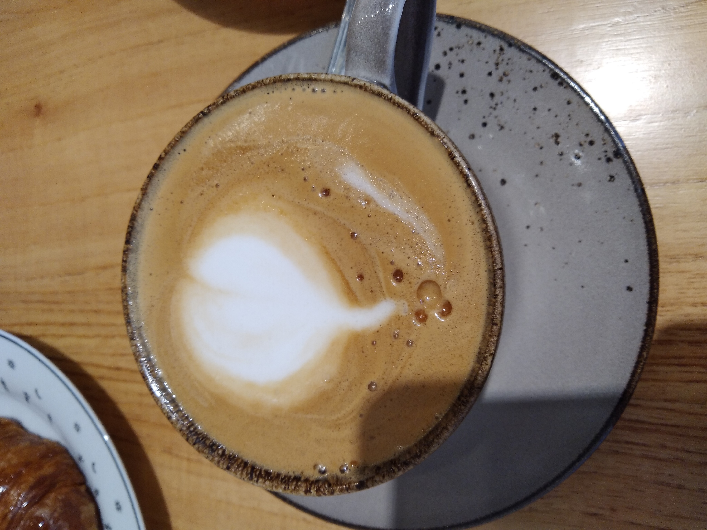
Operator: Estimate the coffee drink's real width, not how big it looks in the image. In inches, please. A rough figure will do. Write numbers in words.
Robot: Three inches
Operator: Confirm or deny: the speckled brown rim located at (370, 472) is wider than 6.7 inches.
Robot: Nope
